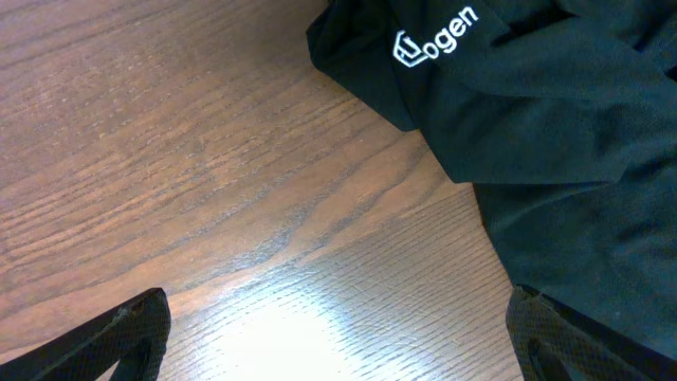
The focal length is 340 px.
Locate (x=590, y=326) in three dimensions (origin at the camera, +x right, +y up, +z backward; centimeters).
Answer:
(5.0, -2.7, -6.7)

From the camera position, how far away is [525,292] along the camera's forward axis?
8.6 cm

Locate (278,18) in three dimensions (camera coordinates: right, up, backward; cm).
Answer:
(-3.8, 11.5, -22.9)

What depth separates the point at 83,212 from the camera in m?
0.23

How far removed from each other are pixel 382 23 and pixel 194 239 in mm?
181

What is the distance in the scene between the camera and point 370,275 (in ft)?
0.80

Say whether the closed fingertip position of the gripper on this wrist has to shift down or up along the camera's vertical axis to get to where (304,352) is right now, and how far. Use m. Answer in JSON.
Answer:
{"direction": "down", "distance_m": 0.081}

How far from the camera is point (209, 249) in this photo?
9.18 inches

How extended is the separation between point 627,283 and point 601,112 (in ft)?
0.40

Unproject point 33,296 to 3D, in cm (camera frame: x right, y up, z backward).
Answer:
(-20.0, -7.2, -22.6)

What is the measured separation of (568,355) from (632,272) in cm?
23.4

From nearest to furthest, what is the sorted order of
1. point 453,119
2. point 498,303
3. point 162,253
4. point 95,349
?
point 95,349 < point 453,119 < point 162,253 < point 498,303

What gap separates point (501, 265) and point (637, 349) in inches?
8.09

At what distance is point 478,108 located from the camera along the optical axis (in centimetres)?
20.6

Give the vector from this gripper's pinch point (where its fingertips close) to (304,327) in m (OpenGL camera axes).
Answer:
(-0.022, -0.062, -0.146)

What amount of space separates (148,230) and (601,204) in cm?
30.9

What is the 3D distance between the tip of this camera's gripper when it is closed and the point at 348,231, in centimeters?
14.6

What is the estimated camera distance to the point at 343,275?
241 millimetres

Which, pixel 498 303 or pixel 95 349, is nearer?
pixel 95 349

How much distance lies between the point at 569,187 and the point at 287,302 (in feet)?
0.67

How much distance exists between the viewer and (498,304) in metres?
0.25

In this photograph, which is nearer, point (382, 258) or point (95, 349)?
point (95, 349)

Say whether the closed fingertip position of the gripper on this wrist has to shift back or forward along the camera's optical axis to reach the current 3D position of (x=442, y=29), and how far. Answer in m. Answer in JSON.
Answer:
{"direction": "forward", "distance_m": 0.081}

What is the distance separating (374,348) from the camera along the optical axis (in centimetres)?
24.5

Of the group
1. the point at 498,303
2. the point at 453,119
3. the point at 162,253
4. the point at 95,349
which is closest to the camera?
the point at 95,349

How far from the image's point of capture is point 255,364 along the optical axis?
0.785 ft

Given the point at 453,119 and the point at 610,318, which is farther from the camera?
the point at 610,318
